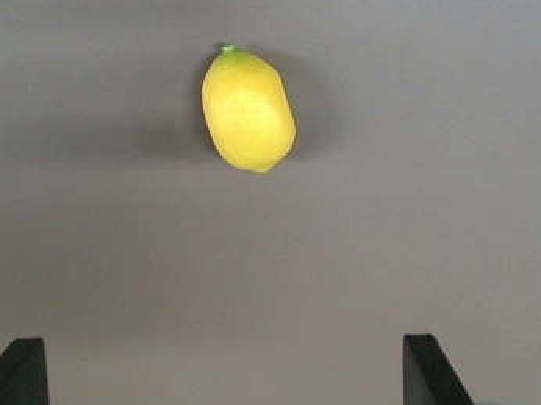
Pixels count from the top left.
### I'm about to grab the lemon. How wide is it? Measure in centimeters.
The physical width of the lemon comes out to 5.6 centimetres.

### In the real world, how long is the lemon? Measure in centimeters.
Along its longest axis, the lemon measures 9.3 centimetres.

